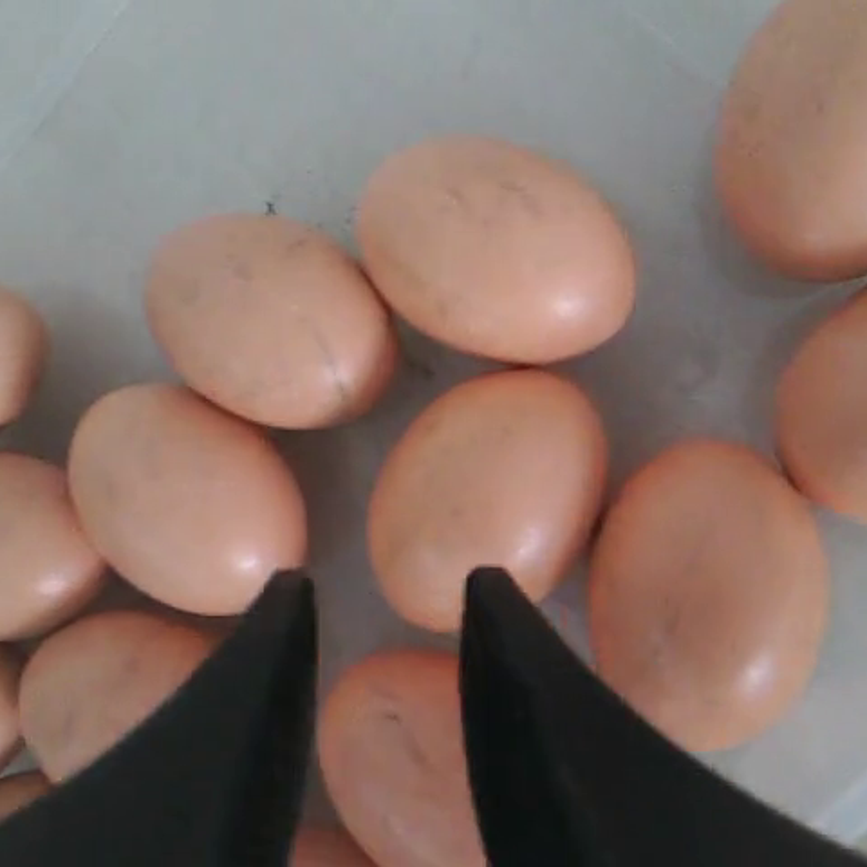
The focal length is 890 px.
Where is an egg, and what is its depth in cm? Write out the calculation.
Location: (492, 244)
Edges: (362, 200), (633, 303)
Span in pixels = √((633 − 362)² + (303 − 200)²) = 290 px
Actual span ≈ 5.8 cm
Distance = focal length × actual span ÷ span in pixels = 890 × 5.8 ÷ 290 = 17.8 cm
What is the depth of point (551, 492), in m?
0.164
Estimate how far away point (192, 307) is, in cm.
17.7
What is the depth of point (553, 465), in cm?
16.5
